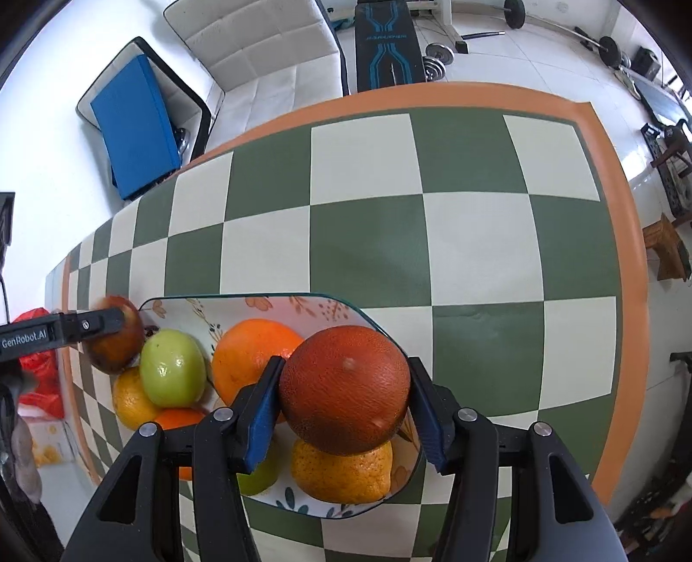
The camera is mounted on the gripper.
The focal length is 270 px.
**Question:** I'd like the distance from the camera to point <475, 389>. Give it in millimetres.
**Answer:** That's 147 mm.

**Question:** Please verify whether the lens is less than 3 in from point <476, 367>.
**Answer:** Nope

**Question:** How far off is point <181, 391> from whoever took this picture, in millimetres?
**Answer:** 149 mm from the camera.

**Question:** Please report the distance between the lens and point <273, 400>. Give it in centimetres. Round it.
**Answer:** Depth: 9 cm.

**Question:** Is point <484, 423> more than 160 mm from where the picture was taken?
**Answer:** Nope

